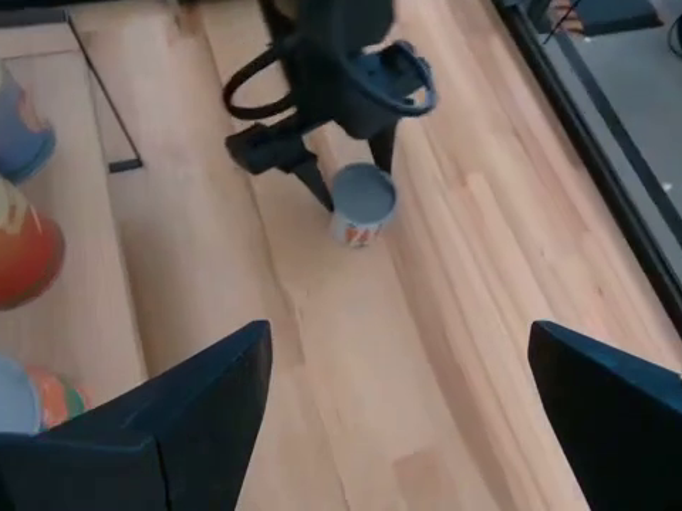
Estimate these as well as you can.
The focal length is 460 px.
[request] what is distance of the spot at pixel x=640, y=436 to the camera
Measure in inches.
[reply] 2.7 inches
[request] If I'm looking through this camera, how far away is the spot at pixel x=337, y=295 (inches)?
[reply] 17.8 inches
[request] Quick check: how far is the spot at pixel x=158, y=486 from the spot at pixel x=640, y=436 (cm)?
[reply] 7.0 centimetres
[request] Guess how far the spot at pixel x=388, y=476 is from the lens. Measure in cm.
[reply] 39.5 centimetres
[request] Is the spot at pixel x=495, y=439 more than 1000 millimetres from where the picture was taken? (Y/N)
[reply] N
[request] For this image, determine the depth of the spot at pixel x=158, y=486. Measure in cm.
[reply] 6.0 centimetres
